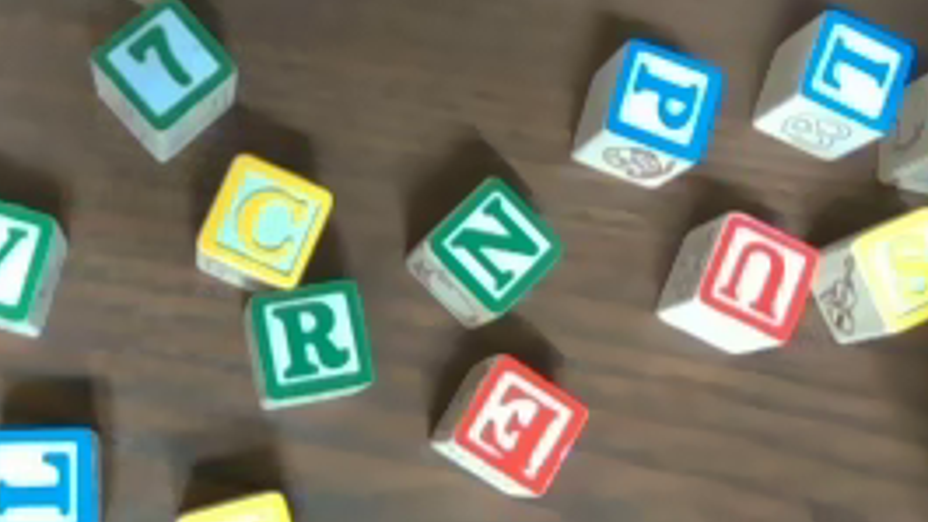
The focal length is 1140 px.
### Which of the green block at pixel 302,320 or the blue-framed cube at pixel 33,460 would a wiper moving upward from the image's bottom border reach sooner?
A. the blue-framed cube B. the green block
A

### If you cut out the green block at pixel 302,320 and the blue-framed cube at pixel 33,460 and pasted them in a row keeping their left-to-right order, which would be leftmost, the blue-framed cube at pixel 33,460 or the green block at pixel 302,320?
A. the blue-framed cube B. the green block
A

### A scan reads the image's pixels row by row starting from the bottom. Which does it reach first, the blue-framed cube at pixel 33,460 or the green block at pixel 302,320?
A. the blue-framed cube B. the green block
A

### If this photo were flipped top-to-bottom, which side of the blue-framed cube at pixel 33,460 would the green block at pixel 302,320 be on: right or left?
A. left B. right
B

